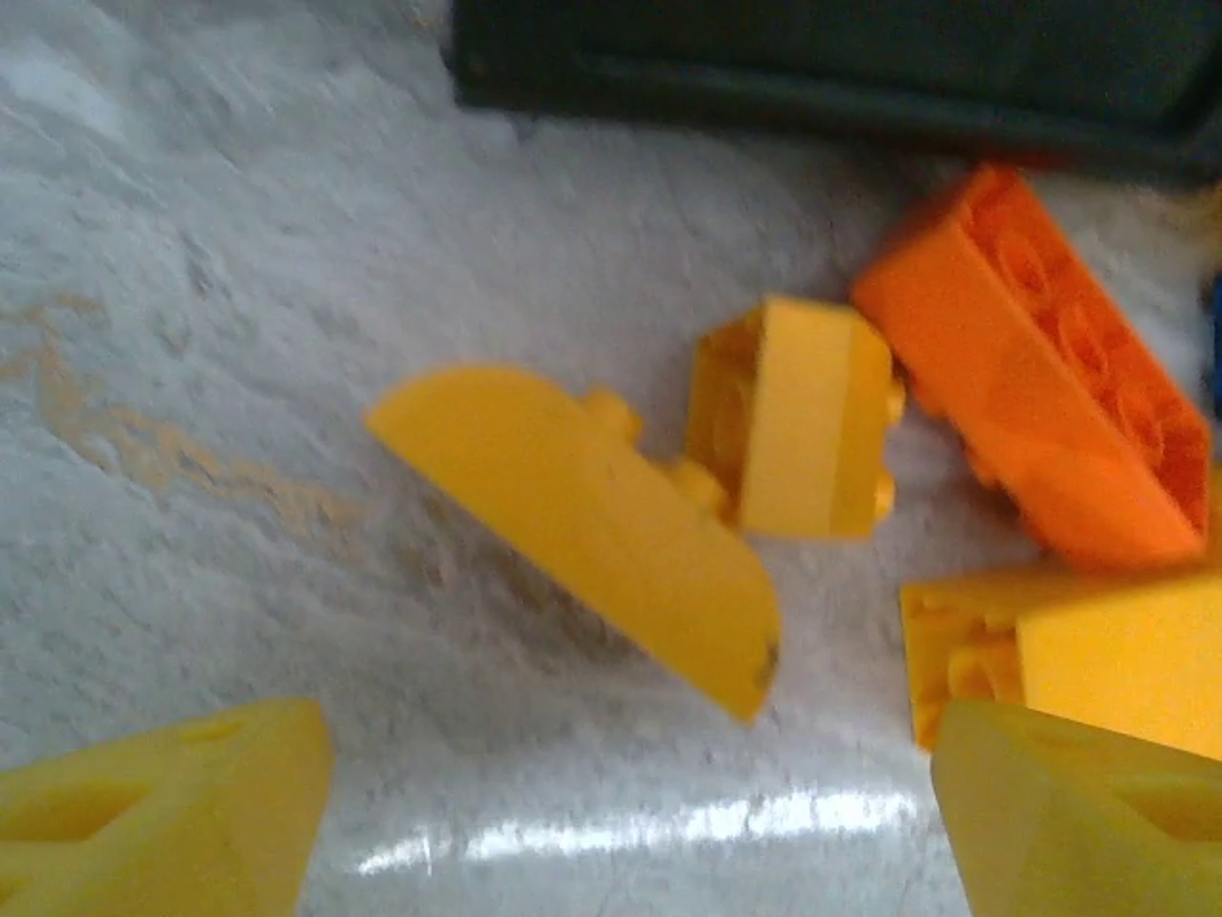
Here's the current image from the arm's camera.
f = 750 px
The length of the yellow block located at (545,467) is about 5.5cm.
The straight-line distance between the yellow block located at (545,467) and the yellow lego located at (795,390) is 3.5cm.
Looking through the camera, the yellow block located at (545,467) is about 9.3cm away.
